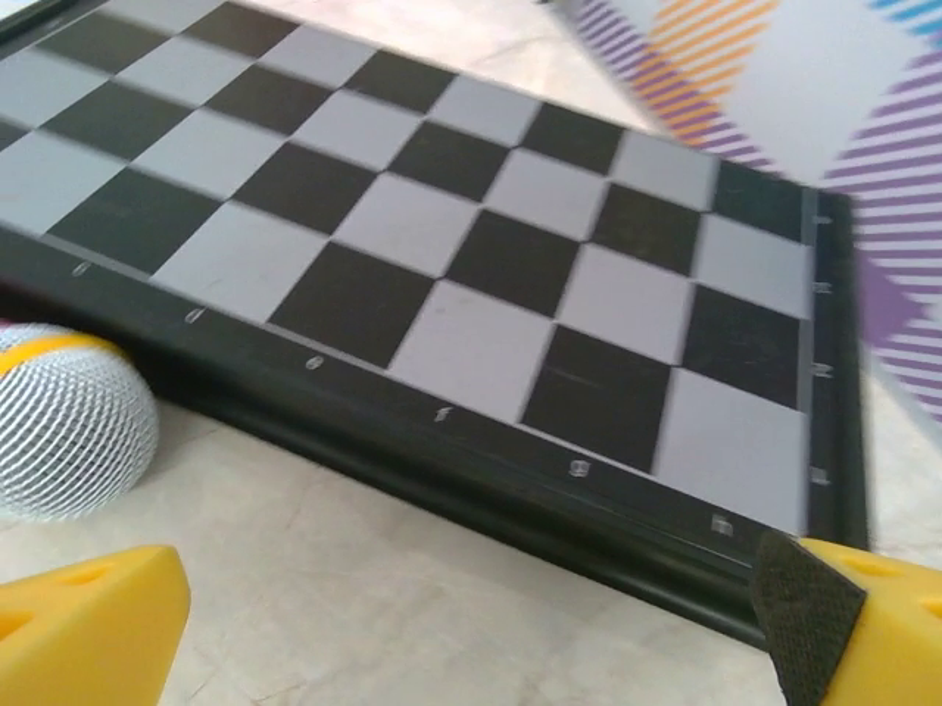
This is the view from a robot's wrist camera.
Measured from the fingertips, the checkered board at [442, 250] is 0.13 meters away.
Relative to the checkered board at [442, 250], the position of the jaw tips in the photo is lower.
